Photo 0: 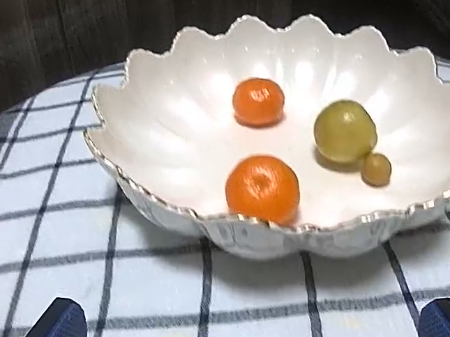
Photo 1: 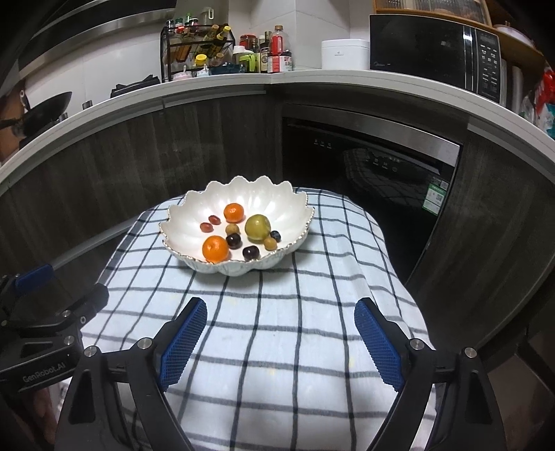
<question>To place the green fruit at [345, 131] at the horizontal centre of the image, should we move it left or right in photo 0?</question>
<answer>left</answer>
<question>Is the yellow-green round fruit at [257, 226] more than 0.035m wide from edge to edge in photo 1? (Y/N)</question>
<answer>Y</answer>
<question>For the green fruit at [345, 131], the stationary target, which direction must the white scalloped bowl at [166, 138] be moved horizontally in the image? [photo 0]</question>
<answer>right</answer>
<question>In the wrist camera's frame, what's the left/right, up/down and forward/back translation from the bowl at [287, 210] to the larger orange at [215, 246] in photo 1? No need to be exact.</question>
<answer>left 0.12m, down 0.07m and back 0.11m</answer>
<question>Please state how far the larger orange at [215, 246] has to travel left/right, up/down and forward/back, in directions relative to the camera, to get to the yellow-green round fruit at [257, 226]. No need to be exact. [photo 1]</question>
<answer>right 0.07m, up 0.03m and forward 0.04m</answer>
